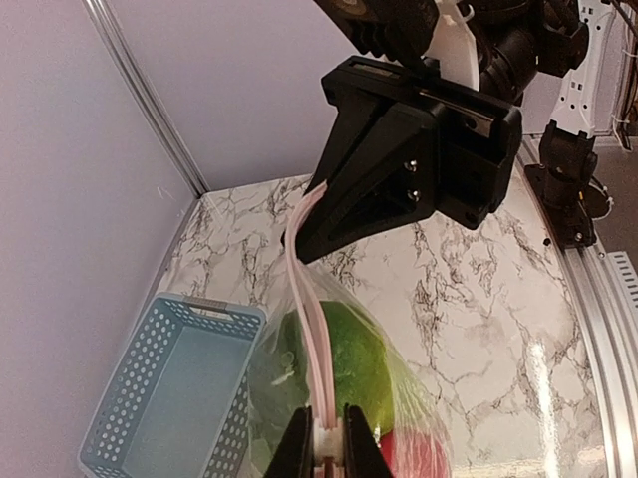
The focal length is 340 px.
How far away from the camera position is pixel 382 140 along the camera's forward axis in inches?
5.20

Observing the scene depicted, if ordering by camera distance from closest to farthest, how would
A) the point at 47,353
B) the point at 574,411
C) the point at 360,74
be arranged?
the point at 360,74, the point at 574,411, the point at 47,353

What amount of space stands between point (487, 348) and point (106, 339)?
613 mm

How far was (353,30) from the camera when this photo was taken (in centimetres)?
11.2

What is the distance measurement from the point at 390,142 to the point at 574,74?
0.395m

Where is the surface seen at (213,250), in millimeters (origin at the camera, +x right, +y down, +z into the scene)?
(-217, 8, 637)

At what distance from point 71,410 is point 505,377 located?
643 mm

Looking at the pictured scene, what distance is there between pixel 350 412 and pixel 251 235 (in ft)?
1.867

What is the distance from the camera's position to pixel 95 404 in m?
0.449

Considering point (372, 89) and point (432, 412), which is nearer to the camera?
point (372, 89)

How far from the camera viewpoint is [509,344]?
1.185ft

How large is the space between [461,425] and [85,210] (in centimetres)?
65.8

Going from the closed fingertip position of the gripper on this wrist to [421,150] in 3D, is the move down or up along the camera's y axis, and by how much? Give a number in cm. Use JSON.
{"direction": "up", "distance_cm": 9.3}

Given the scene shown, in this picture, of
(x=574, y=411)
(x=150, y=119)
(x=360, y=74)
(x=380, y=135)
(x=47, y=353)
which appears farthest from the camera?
(x=150, y=119)

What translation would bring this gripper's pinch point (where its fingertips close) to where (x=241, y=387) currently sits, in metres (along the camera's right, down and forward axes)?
(-0.095, 0.107, 0.258)

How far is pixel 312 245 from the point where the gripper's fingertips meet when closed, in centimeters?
7.7

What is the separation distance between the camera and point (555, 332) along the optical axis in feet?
1.142

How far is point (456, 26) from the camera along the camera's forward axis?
0.107m

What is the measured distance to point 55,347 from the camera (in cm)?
40.2

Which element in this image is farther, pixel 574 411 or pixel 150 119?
pixel 150 119

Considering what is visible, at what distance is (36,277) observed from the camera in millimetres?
388

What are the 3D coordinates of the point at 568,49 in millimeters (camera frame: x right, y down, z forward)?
(164, -132, 158)

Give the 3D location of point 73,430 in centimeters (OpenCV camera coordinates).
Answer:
(-41.5, 30.4, 39.1)

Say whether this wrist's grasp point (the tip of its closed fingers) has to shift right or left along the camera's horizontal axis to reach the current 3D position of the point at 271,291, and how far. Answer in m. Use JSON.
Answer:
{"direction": "left", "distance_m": 0.085}

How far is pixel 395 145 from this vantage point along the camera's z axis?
129mm

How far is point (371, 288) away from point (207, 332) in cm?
26.4
